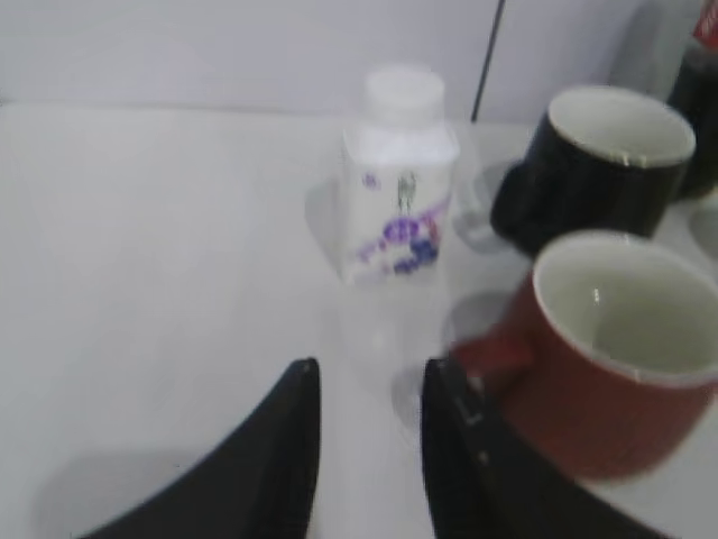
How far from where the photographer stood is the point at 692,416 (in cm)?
20.6

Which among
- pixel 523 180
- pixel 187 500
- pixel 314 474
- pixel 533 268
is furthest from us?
pixel 523 180

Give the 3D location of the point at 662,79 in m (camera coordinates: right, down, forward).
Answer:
(0.244, -0.137, 0.448)

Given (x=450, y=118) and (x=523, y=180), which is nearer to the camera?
(x=523, y=180)

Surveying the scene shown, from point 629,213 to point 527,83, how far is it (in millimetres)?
182

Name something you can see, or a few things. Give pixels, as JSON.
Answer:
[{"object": "red cup", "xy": [607, 361]}]

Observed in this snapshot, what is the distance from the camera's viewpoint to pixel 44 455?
0.240 metres

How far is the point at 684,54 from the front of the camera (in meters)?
0.356

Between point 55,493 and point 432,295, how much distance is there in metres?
0.204

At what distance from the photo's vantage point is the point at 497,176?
41.0cm

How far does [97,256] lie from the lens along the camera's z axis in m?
0.327

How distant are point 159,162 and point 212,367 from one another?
184 mm

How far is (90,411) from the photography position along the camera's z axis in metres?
0.257

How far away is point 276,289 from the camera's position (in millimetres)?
317

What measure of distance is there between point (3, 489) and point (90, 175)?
8.53 inches

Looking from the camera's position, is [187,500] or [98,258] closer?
[187,500]

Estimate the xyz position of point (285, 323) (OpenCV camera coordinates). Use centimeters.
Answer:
(-4.0, 4.0, 29.9)

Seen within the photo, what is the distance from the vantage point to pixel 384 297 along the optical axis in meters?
0.318
